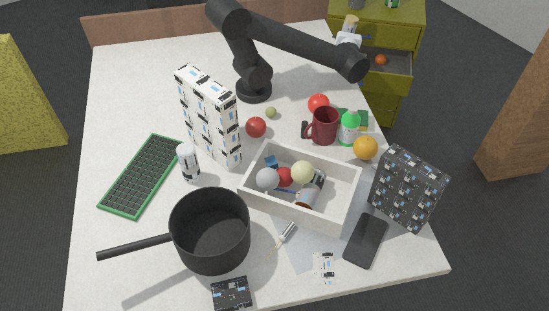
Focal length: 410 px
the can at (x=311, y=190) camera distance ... 1.15 m
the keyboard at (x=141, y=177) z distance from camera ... 1.22 m
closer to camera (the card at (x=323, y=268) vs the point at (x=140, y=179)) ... The card at (x=323, y=268)
